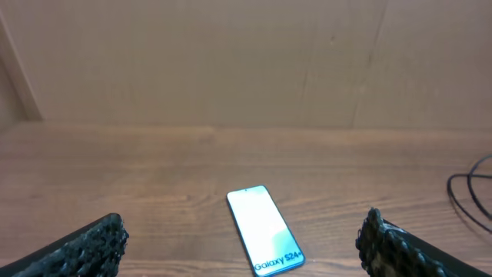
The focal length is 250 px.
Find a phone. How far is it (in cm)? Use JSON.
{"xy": [270, 245], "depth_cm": 36.2}
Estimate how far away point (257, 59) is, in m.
0.58
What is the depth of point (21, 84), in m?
0.59
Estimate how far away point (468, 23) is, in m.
0.55
